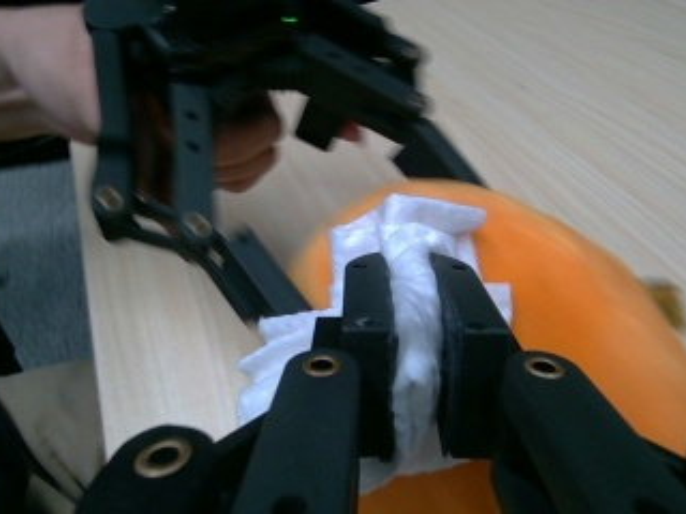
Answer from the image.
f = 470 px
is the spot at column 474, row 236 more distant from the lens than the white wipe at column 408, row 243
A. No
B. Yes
B. Yes
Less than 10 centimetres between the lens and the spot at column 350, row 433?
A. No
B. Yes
B. Yes
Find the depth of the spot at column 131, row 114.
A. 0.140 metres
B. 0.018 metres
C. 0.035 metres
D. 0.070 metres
A. 0.140 metres
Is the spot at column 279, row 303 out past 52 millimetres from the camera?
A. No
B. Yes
B. Yes
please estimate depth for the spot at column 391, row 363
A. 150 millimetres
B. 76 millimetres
B. 76 millimetres
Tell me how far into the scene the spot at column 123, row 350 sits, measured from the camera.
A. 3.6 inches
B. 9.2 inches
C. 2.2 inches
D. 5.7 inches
B. 9.2 inches
